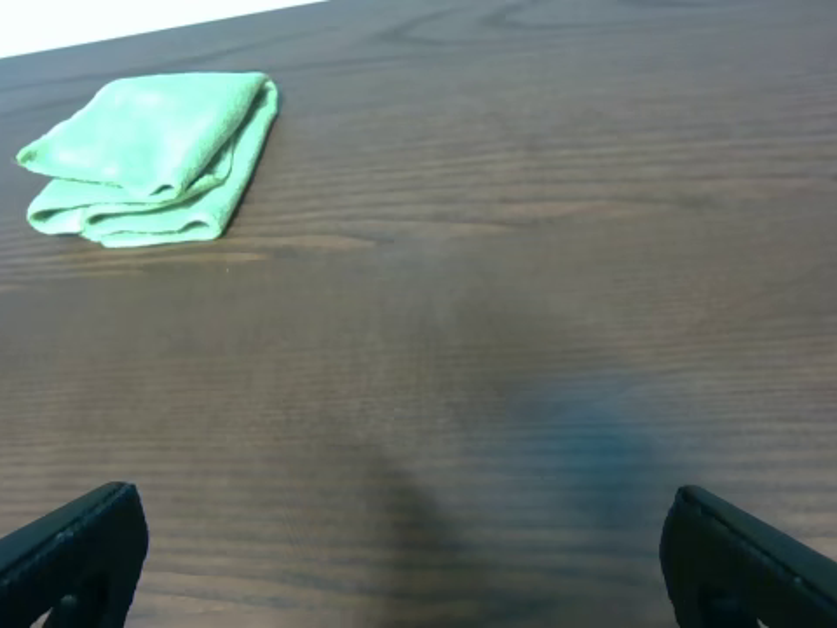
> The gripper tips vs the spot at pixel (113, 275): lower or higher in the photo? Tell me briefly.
In the photo, the gripper tips appear lower than the spot at pixel (113, 275).
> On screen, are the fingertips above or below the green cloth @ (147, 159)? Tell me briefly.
The fingertips appear below the green cloth @ (147, 159) in the camera image.
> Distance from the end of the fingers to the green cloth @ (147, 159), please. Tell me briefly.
Something like 33.1 cm.
